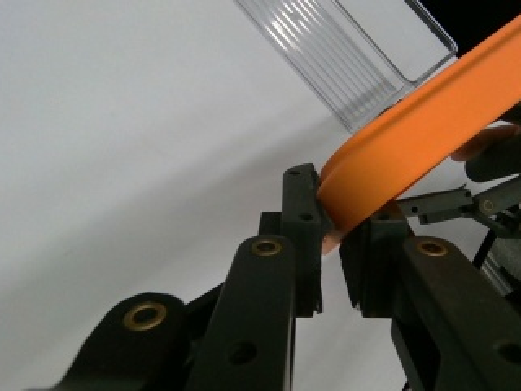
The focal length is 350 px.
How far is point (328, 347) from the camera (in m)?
0.226
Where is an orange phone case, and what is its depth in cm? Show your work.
Pixel: (399, 147)
Endpoints: (432, 79), (474, 134)
Size in pixels = sqrt((474 - 432)^2 + (134 - 79)^2) = 69 px
True size: about 1.7 cm
Depth = focal length * true size / size in pixels = 350 * 1.7 / 69 = 8.6 cm
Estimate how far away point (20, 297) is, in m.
0.168
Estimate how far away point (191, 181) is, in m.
0.230
